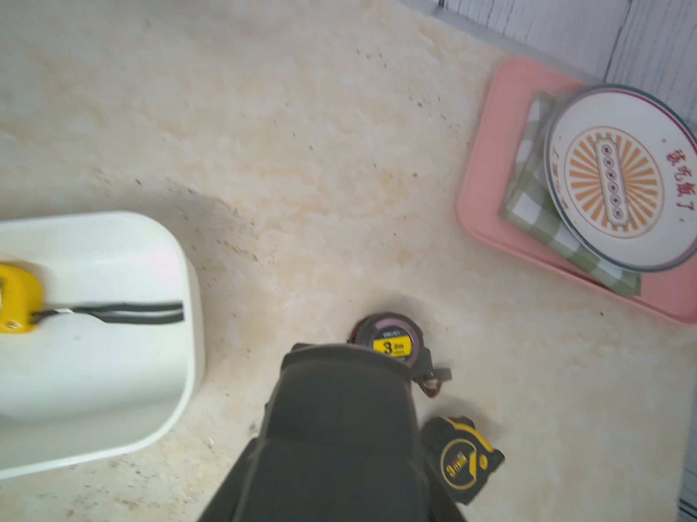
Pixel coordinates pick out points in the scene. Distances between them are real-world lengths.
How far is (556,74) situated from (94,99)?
51.0cm

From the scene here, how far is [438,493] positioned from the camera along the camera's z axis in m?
0.066

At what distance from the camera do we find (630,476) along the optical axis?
308mm

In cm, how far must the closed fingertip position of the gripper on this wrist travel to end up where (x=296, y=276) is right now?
21.0

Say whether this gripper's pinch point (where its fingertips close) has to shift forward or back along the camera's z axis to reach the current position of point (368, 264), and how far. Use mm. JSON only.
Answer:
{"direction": "forward", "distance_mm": 215}

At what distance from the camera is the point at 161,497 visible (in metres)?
0.239

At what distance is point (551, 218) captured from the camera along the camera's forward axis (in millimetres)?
319

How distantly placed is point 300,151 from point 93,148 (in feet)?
0.681

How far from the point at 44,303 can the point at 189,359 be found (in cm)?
17.1

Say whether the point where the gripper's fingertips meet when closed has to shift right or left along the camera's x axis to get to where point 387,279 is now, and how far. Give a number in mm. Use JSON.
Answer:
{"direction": "right", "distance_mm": 45}

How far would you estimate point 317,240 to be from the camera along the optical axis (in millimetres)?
303

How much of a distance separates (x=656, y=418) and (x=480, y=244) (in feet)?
0.830

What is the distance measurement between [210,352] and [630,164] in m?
0.467

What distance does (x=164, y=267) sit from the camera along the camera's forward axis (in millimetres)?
274

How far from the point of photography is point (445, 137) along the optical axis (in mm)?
348

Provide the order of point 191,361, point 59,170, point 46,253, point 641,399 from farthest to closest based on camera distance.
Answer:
point 641,399 → point 59,170 → point 46,253 → point 191,361

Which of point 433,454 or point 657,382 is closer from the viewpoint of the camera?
point 433,454

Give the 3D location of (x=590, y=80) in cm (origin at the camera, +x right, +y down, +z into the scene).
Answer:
(29.7, -20.6, 39.2)

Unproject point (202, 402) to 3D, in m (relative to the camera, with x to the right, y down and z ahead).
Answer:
(-0.136, 0.123, 0.258)

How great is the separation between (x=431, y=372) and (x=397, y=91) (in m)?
0.288

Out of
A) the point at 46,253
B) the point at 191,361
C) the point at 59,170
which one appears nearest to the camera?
the point at 191,361

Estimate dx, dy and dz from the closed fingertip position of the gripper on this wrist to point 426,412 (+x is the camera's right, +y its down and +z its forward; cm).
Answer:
(8.1, 8.5, 19.6)

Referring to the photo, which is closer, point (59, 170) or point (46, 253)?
point (46, 253)

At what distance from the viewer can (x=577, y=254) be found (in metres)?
0.313

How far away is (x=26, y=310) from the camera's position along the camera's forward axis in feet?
0.758

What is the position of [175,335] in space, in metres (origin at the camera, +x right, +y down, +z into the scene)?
(-0.164, 0.066, 0.264)

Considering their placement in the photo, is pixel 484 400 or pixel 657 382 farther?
pixel 657 382
